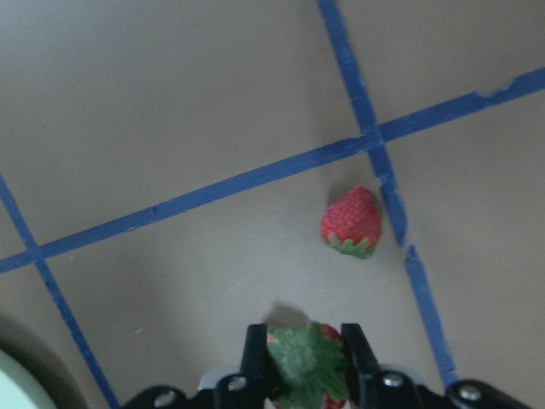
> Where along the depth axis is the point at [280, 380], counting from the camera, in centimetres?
13 centimetres
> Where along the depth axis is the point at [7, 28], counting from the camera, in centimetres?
23 centimetres
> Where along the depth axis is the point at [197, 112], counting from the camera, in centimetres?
22 centimetres
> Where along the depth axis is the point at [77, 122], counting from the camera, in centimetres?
24 centimetres
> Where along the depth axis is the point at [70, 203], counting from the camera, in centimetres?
26 centimetres
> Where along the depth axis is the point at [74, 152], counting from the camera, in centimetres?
25 centimetres
